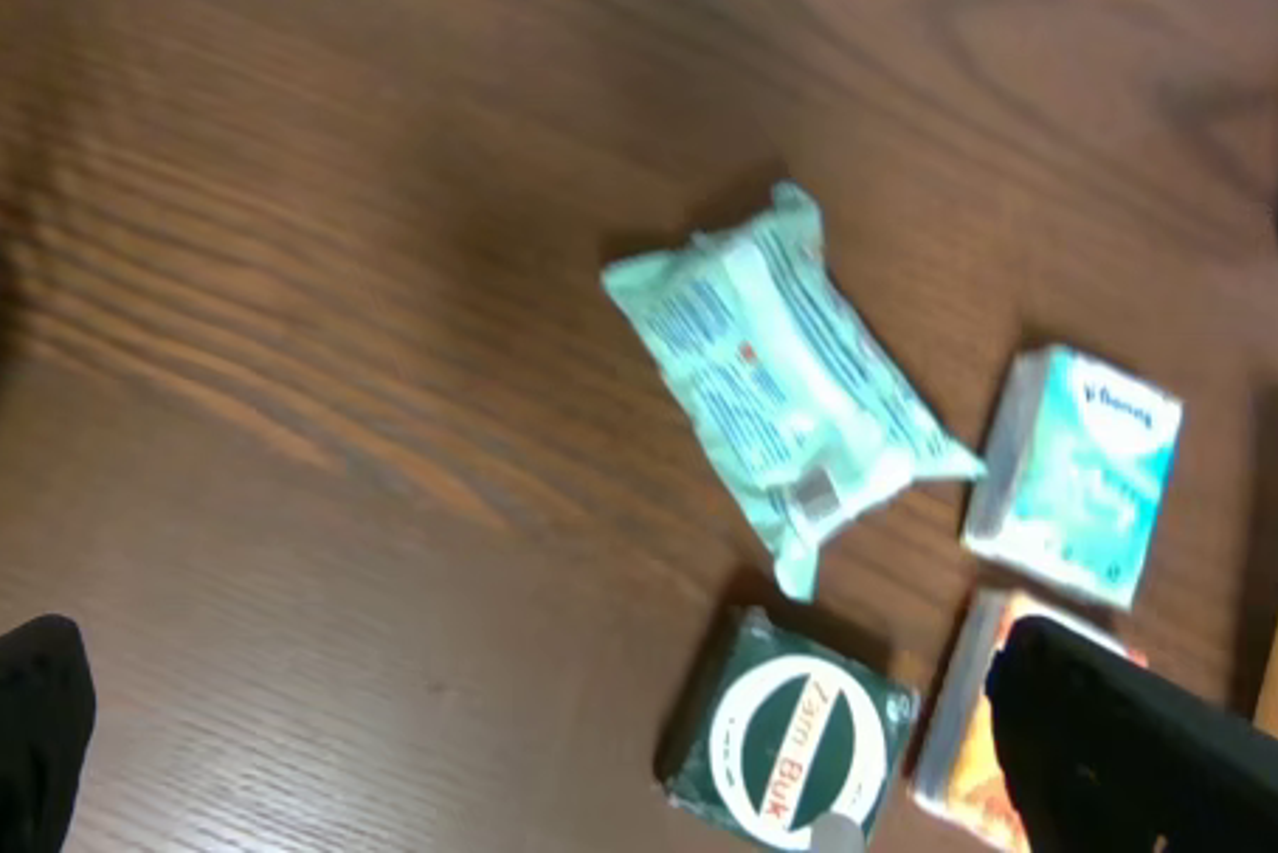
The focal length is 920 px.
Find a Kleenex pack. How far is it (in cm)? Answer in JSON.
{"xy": [1079, 457], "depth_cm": 30.3}
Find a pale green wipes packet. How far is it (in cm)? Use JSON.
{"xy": [823, 434], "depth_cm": 29.1}
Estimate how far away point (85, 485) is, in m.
0.300
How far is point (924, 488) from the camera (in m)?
0.327
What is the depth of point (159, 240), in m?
0.319
